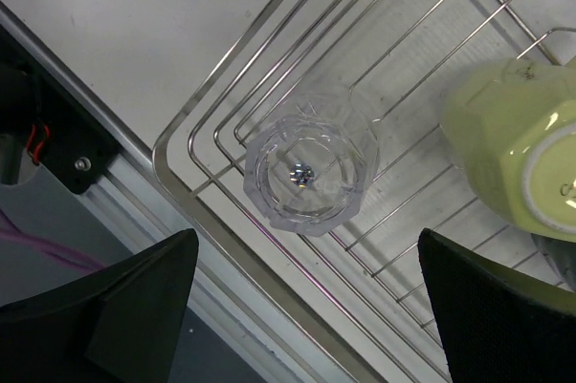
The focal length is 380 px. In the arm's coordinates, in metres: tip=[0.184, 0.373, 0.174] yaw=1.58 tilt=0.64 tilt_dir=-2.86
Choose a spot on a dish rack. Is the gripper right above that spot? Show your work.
Dish rack: at (390, 19)
Going straight down, the gripper lands at: (324, 186)
Offset right in the picture ≈ 0.030 m
Offset up in the picture ≈ 0.094 m
Picture right, in the arm's axes = (cos(yaw), sin(yaw)) = (cos(1.58), sin(1.58)) = (-0.009, 1.000)
Picture up, in the arm's axes = (-sin(yaw), cos(yaw)) = (-1.000, -0.009)
Move = offset right * picture right + offset up * picture up = 0.030 * (-0.009, 1.000) + 0.094 * (-1.000, -0.009) = (-0.094, 0.029) m
Target = tip + move = (0.184, 0.373) + (-0.094, 0.029) = (0.090, 0.402) m
Distance to move = sqrt((-0.094)^2 + 0.029^2) = 0.098 m
Lined up (within 0.02 m)? 0.098 >= 0.02, so no
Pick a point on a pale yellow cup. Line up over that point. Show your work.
Pale yellow cup: at (524, 124)
Going straight down, the gripper lands at: (324, 186)
Offset right in the picture ≈ 0.084 m
Offset up in the picture ≈ 0.036 m
Picture right, in the arm's axes = (cos(yaw), sin(yaw)) = (cos(1.58), sin(1.58)) = (-0.009, 1.000)
Picture up, in the arm's axes = (-sin(yaw), cos(yaw)) = (-1.000, -0.009)
Move = offset right * picture right + offset up * picture up = 0.084 * (-0.009, 1.000) + 0.036 * (-1.000, -0.009) = (-0.037, 0.084) m
Target = tip + move = (0.184, 0.373) + (-0.037, 0.084) = (0.147, 0.457) m
Distance to move = sqrt((-0.037)^2 + 0.084^2) = 0.092 m
Lined up already (within 0.02 m)? 0.092 >= 0.02, so no
